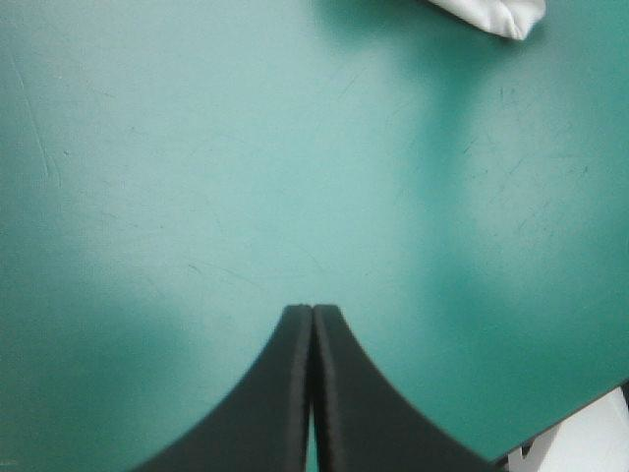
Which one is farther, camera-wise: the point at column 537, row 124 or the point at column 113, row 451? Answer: point at column 537, row 124
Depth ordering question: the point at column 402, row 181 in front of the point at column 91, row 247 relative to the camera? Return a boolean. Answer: False
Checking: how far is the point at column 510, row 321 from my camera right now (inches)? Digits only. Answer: 14.9
